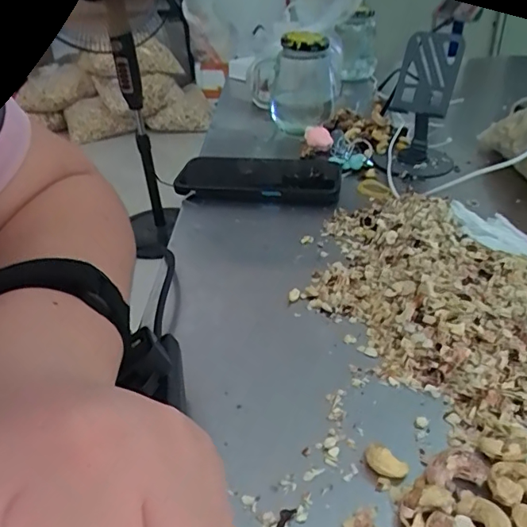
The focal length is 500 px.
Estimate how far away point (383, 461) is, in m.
0.235
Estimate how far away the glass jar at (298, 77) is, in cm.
62.9
